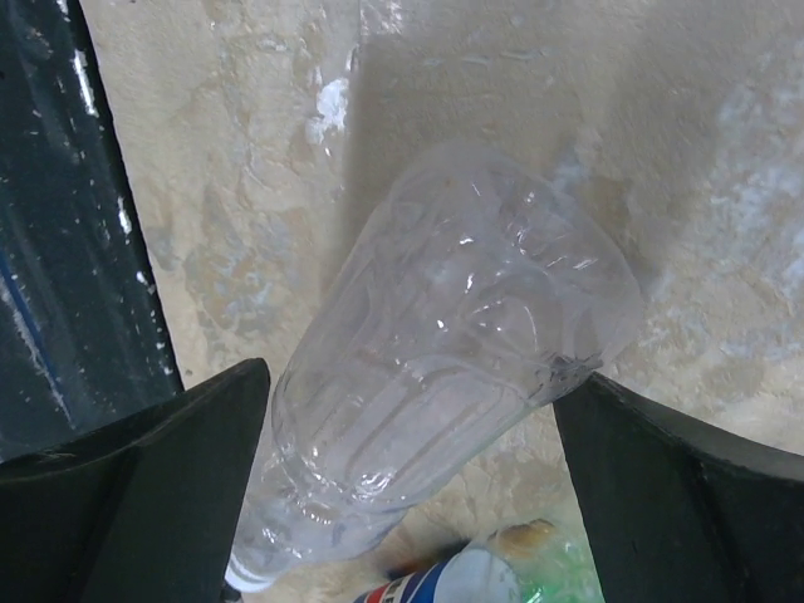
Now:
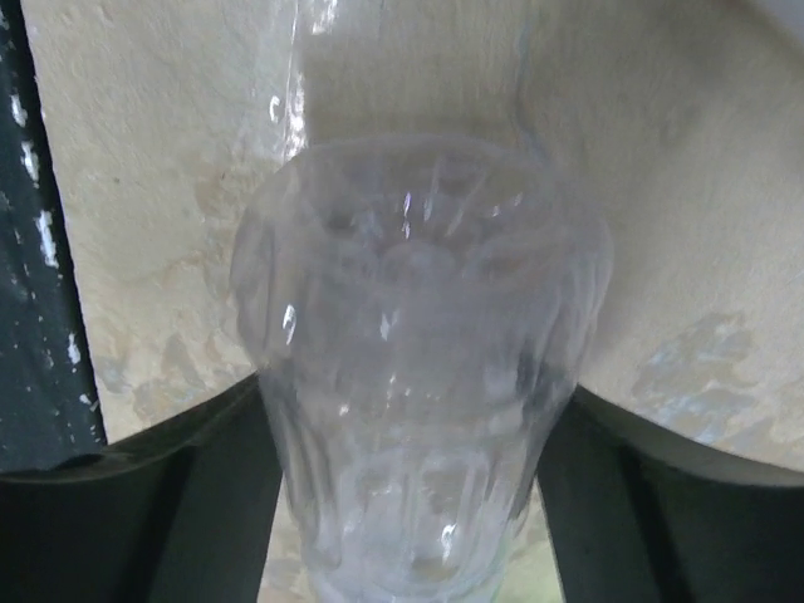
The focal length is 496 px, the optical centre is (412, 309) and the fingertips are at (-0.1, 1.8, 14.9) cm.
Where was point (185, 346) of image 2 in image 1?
[219, 196]
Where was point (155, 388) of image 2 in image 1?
[200, 258]
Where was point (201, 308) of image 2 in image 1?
[227, 144]
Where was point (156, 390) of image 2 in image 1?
[201, 259]
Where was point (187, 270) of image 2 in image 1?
[209, 98]
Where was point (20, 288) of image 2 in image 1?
[72, 150]
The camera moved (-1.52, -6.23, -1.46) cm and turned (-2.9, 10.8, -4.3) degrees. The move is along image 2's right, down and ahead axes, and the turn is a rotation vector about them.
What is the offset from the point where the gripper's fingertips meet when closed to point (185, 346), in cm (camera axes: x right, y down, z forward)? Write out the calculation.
Same point in image 1: (219, 196)
Lens distortion: small
Without the rotation = (219, 196) rotated by (2.9, -10.8, 4.3) degrees = (109, 137)
Parallax in y = 137 - 346 = -209 px
Pixels from centre = 137 - 309 = -172 px
Depth = (focal length × move down - pixels from centre × move ahead) / parallax = (496 × (-6.23) - (-172) × (-1.46)) / (-209) = (-3090.08 - 251.12) / (-209) = -3341.2 / (-209) = 16.0 cm
Right of the camera = (x - centre x) × depth / focal length = (185 - 412) × 16.0 / 496 = -7.3 cm
Down from the camera = (y - centre y) × depth / focal length = (346 - 309) × 16.0 / 496 = 1.2 cm
From the fingertips = (right, down, depth) - fingertips = (-7.3, 1.2, 16.0) - (-0.1, 1.8, 14.9) = (-7.2, -0.6, 1.1) cm
Would closing now pinch that exact spot? no
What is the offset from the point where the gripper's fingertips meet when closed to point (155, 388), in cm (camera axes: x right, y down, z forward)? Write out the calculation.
Same point in image 1: (200, 258)
Lens distortion: small
Without the rotation = (200, 258) rotated by (2.9, -10.8, 4.3) degrees = (82, 204)
Parallax in y = 204 - 388 = -184 px
Pixels from centre = 204 - 309 = -105 px
Depth = (focal length × move down - pixels from centre × move ahead) / parallax = (496 × (-6.23) - (-105) × (-1.46)) / (-184) = (-3090.08 - 153.3) / (-184) = -3243.38 / (-184) = 17.6 cm
Right of the camera = (x - centre x) × depth / focal length = (155 - 412) × 17.6 / 496 = -9.1 cm
Down from the camera = (y - centre y) × depth / focal length = (388 - 309) × 17.6 / 496 = 2.8 cm
From the fingertips = (right, down, depth) - fingertips = (-9.1, 2.8, 17.6) - (-0.1, 1.8, 14.9) = (-9.0, 1.0, 2.7) cm
Would closing now pinch that exact spot? no
